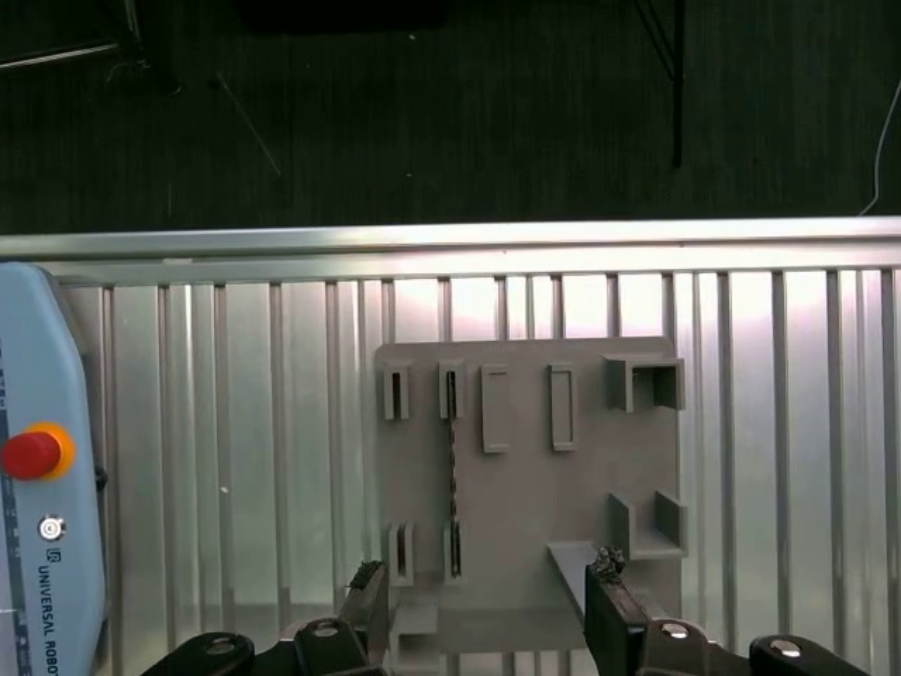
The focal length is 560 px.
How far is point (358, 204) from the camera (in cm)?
122.1
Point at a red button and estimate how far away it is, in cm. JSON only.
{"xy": [33, 454], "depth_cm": 33.7}
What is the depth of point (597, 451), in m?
0.387
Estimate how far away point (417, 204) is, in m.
1.221
